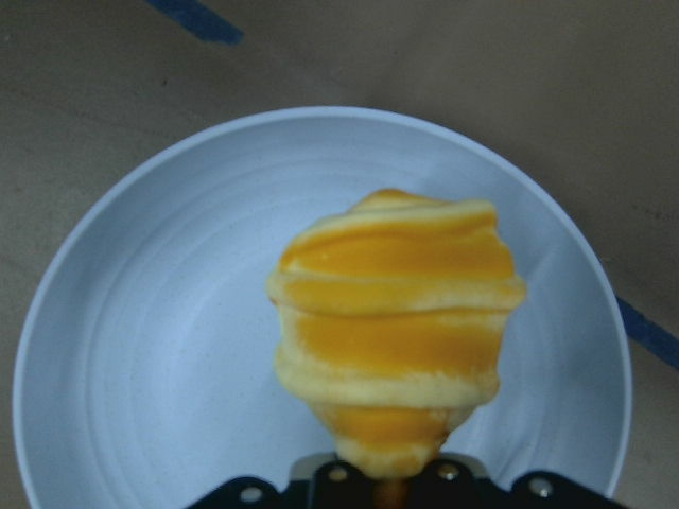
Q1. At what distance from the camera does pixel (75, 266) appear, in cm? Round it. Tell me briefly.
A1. In this image, the depth of pixel (75, 266) is roughly 15 centimetres.

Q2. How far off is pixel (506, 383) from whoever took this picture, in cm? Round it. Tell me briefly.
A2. Seen from the camera, pixel (506, 383) lies at a depth of 19 centimetres.

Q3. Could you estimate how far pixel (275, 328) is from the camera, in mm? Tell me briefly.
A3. From the viewpoint of this photo, pixel (275, 328) is 178 millimetres away.

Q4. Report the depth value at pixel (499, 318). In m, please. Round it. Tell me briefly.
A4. Measured from the camera, pixel (499, 318) is 0.11 metres away.

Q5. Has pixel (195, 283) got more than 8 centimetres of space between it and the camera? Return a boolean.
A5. True

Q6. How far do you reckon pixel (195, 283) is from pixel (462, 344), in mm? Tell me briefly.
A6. Taking depth into account, pixel (195, 283) and pixel (462, 344) are 102 millimetres apart.

